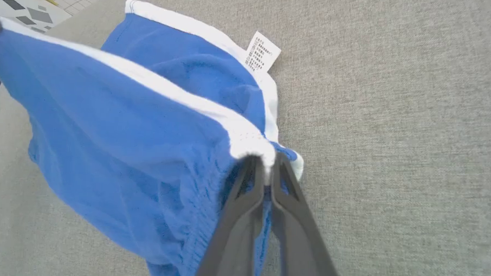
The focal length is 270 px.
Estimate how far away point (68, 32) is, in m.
0.421
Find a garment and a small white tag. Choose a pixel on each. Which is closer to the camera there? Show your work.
Garment: at (152, 111), depth ≈ 15.5 cm
Small white tag: at (263, 50), depth ≈ 19.5 cm
Depths: 15.5 < 19.5
Closer to the camera: garment
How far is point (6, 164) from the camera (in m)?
0.376
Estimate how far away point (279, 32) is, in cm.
20.4
